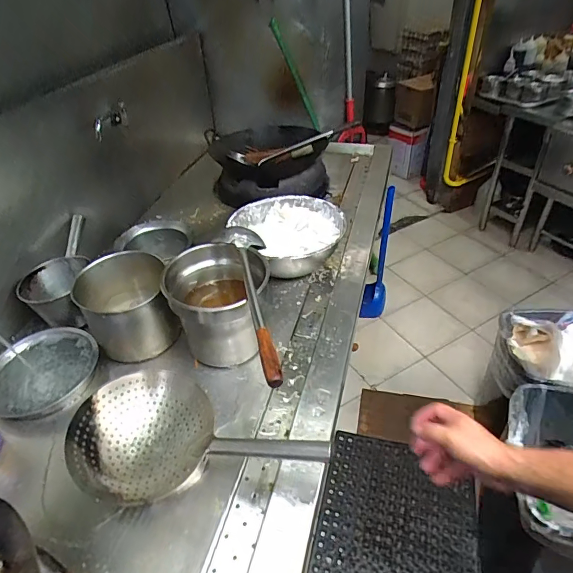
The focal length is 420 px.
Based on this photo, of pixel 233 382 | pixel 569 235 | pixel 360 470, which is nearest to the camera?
pixel 233 382

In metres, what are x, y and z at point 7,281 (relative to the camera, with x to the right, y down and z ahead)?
(-0.816, -0.014, 1.222)

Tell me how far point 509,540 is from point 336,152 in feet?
5.150

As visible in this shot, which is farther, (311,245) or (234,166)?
(234,166)

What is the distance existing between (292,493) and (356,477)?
847 mm

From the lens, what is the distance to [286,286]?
1.192 metres

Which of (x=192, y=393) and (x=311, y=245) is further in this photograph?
(x=311, y=245)

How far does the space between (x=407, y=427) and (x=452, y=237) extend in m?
1.496

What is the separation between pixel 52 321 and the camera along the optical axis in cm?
107.1

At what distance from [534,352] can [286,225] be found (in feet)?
2.650

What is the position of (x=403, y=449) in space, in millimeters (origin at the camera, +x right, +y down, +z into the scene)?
(438, 608, 1564)

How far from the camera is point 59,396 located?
2.936ft

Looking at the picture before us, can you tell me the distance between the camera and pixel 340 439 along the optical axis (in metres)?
1.600

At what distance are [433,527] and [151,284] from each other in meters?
1.155

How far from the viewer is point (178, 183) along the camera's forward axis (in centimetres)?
172.9

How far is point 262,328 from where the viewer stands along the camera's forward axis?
2.418 feet

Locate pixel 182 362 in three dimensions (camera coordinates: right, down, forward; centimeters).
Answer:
(-25.1, 18.3, 100.9)

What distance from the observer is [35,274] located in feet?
3.572

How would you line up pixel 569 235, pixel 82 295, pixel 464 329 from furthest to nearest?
pixel 569 235, pixel 464 329, pixel 82 295

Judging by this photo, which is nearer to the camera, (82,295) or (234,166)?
(82,295)

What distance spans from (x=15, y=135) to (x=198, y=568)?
1308mm

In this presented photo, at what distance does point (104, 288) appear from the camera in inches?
41.27

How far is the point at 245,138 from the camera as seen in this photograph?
161.4 centimetres
